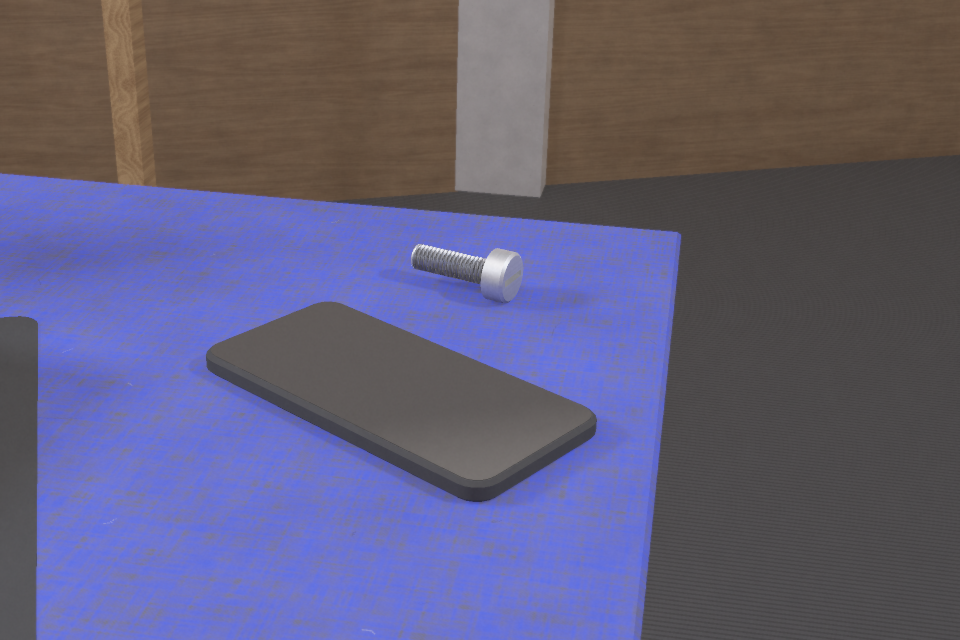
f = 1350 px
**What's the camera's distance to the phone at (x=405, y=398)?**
approx. 0.49 m

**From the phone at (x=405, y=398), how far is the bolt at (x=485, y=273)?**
approx. 0.10 m

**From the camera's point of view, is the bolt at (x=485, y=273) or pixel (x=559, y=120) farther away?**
pixel (x=559, y=120)

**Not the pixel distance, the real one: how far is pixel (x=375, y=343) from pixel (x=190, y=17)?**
approx. 2.55 m

